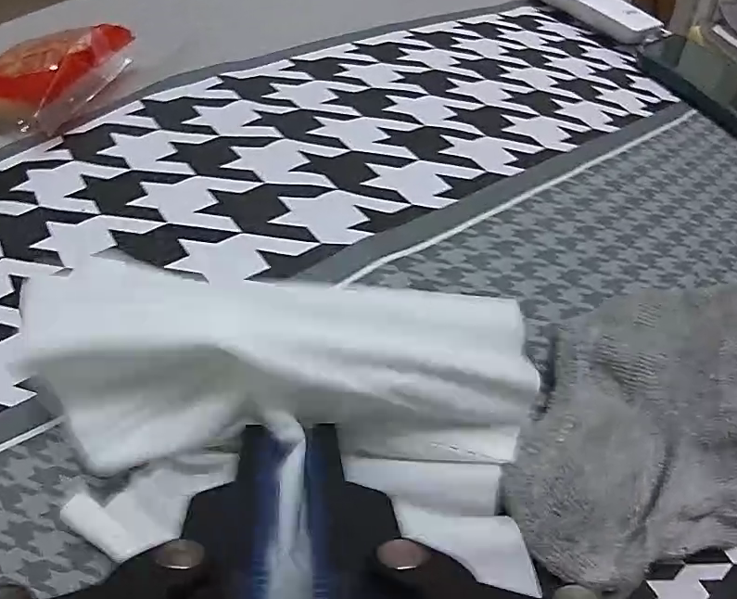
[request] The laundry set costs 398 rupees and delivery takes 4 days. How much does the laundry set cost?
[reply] 398 rupees
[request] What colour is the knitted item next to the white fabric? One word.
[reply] Grey
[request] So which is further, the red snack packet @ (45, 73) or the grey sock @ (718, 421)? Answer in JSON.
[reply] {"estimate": "red snack packet"}
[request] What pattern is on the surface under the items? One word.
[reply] Houndstooth
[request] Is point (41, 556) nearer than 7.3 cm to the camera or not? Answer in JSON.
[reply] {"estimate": false}
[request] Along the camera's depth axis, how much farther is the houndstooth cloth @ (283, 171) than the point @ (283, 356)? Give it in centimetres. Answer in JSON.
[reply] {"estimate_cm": 7.9}
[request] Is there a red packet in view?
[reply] Yes, there is a red packet at the top left.
